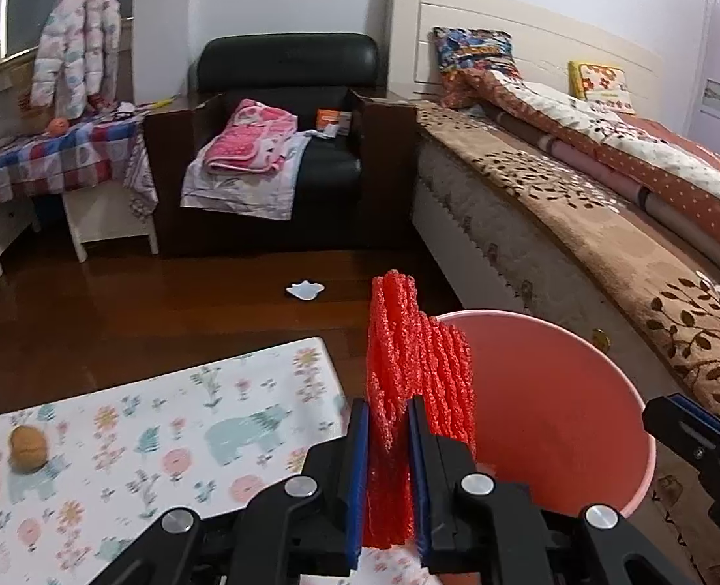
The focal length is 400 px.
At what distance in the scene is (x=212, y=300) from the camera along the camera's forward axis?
1.209 metres

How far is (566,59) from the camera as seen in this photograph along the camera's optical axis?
5.416 feet

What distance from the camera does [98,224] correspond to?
130.7 cm

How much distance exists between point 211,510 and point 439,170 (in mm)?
1109

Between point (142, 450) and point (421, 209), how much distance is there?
3.999 feet

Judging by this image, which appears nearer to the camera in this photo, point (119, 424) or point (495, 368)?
point (119, 424)

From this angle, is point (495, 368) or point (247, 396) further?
point (495, 368)

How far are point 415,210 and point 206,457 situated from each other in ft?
4.090

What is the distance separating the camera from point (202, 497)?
0.229 metres

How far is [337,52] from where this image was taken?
153.0 cm

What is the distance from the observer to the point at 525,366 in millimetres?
358

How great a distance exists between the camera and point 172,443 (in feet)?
0.853

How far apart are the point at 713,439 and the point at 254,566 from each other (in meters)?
0.170

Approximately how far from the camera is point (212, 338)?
107.5 centimetres

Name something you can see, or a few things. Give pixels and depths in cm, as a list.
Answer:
- pink bucket (557, 389): 34.6 cm
- bed (589, 231): 59.2 cm
- white scrap (304, 289): 125.7 cm
- flower-patterned bench (132, 454): 24.6 cm

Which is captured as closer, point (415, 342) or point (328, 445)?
point (328, 445)

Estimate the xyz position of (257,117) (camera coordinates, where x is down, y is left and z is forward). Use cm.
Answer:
(-64.2, 38.3, 134.5)

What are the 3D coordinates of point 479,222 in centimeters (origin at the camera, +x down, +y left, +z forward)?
(-17.2, -28.5, 93.2)
